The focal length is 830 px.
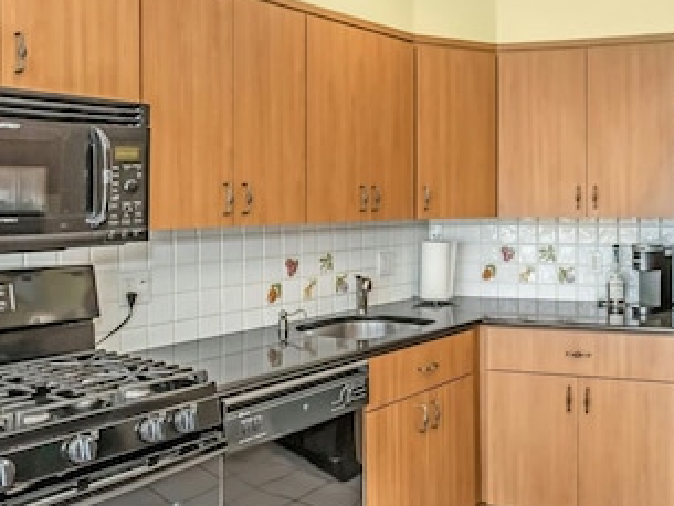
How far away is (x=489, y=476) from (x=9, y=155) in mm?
2391

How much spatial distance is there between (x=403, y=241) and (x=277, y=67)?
1342 millimetres

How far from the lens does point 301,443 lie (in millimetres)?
2701

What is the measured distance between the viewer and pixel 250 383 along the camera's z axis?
2.49 m

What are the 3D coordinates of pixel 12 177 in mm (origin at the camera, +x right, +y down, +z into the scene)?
(-785, -185, 2184)

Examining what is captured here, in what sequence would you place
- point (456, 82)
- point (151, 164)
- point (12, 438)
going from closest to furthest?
point (12, 438) < point (151, 164) < point (456, 82)

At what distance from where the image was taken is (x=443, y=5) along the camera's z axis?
383 cm

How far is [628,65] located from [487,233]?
109cm

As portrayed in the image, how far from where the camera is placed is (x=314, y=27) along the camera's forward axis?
10.5 feet

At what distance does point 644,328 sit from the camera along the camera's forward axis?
3.26 metres

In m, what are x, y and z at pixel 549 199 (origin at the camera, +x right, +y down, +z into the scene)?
(1.01, -0.25, 3.84)

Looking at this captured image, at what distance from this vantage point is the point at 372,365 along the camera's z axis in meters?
2.98

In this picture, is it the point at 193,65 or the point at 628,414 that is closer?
the point at 193,65

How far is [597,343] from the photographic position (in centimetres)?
337

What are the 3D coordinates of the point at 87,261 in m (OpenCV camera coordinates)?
(-0.76, 0.03, 2.72)

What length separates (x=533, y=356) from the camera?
3502mm

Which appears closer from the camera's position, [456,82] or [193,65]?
[193,65]

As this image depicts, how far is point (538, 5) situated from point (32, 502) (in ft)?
10.2

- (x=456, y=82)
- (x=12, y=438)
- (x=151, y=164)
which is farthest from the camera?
(x=456, y=82)

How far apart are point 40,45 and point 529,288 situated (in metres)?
2.60

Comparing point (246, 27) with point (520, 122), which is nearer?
point (246, 27)

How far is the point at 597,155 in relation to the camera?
12.2 ft

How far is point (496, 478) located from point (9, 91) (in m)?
2.49
